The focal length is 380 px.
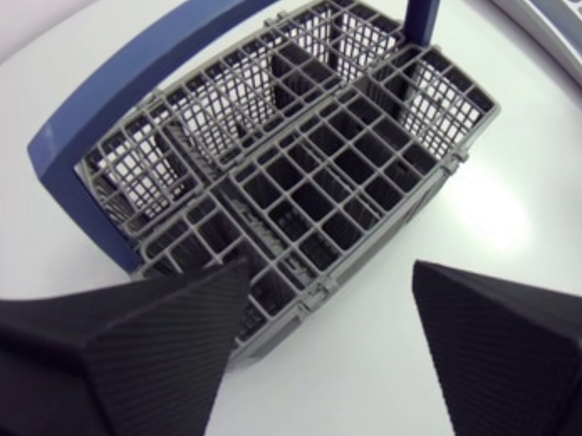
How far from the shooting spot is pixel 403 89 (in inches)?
8.63

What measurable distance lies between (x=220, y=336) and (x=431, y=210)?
257 mm

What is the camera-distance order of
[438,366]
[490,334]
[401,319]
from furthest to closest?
1. [401,319]
2. [438,366]
3. [490,334]

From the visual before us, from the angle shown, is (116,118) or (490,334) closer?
(490,334)

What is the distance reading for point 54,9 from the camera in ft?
1.347

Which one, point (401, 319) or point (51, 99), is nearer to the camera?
point (401, 319)

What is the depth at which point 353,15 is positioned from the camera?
0.749ft

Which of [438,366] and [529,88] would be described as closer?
[438,366]

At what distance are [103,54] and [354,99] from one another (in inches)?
13.80

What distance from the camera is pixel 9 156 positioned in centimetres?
34.6

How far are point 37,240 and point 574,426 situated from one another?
0.394 meters

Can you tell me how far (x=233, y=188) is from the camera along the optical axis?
0.188 meters

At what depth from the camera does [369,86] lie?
0.213 metres

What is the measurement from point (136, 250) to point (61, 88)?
12.99 inches

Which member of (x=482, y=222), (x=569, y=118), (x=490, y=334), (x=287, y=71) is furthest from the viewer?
(x=569, y=118)

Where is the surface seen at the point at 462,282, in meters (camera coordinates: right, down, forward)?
(0.037, 0.015, 0.076)

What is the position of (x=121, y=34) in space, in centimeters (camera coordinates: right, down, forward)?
(-21.8, -22.0, 40.2)

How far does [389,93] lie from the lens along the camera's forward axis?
0.204 m

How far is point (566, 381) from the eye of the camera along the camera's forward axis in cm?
4.1

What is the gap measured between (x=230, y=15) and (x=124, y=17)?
0.420 meters

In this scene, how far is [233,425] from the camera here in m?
0.253

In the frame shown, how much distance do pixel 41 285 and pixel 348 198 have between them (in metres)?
0.293

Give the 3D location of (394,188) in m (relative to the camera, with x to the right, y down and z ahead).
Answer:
(0.052, -0.014, 0.185)
